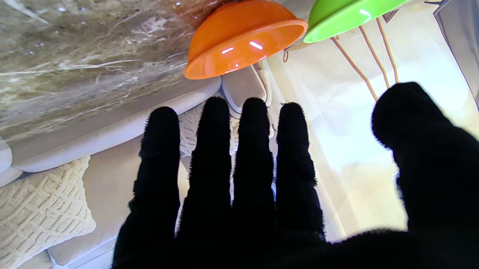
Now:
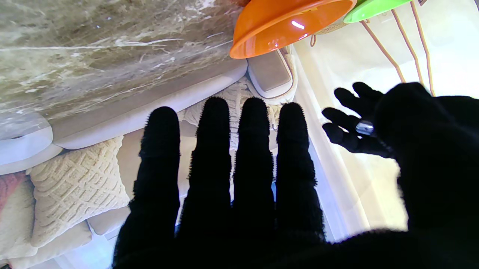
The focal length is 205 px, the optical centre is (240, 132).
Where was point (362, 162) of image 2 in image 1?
[338, 176]
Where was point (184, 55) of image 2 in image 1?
[148, 74]
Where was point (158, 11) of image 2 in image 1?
[99, 35]
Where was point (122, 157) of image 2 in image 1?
[88, 179]
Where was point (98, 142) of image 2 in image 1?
[63, 163]
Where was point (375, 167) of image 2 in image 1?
[351, 181]
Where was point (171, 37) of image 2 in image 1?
[126, 58]
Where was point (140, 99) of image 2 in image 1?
[109, 117]
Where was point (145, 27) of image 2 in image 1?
[90, 51]
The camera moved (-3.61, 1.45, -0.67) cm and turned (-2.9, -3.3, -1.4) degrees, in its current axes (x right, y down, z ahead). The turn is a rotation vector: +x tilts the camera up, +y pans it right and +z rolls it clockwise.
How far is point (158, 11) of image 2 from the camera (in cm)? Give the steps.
Same point in image 1: (99, 35)
Lens distortion: small
Without the rotation = (99, 35) rotated by (2.9, 3.3, 1.4) degrees = (115, 23)
Parallax in x = 115 − 158 = -43 px
Pixels from centre = 115 − 240 = -125 px
Depth = (focal length × move right − pixels from centre × move ahead) / parallax = (205 × (-3.61) − (-125) × (-0.67)) / (-43) = (-740.05 − 83.75) / (-43) = -823.8 / (-43) = 19.2 cm
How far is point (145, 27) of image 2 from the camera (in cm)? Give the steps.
Same point in image 1: (90, 51)
Lens distortion: small
Without the rotation = (90, 51) rotated by (2.9, 3.3, 1.4) degrees = (107, 39)
Parallax in x = 107 − 145 = -38 px
Pixels from centre = 107 − 240 = -133 px
Depth = (focal length × move right − pixels from centre × move ahead) / parallax = (205 × (-3.61) − (-133) × (-0.67)) / (-38) = (-740.05 − 89.11) / (-38) = -829.16 / (-38) = 21.8 cm
